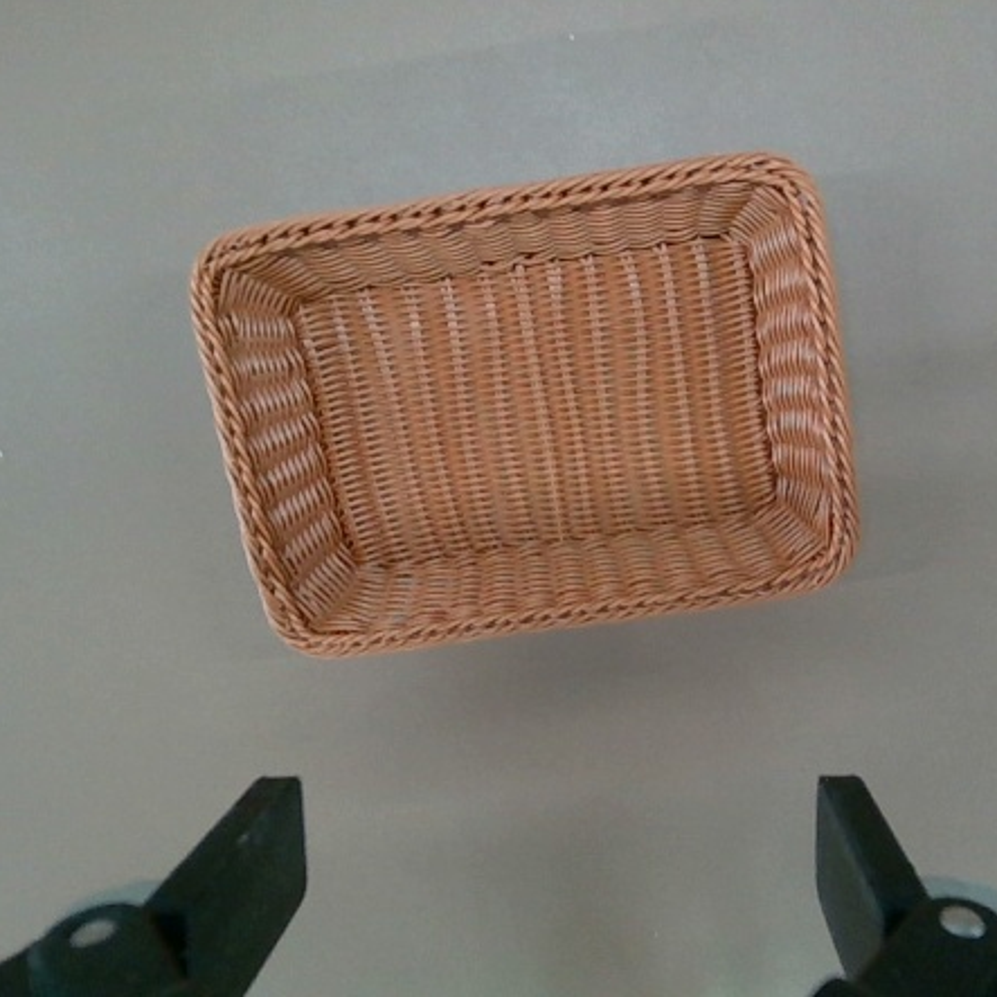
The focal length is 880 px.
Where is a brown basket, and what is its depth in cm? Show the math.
Position in the image: (543, 406)
Opposite edges: (225, 454), (840, 362)
Apparent span = √((840 - 225)² + (454 - 362)²) = 622 px
Real span ≈ 33.9 cm
Depth = focal length · real span / apparent span = 880 · 33.9 / 622 = 48.0 cm
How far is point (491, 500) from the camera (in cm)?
54.3
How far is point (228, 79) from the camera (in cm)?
49.8
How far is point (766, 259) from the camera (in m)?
0.50
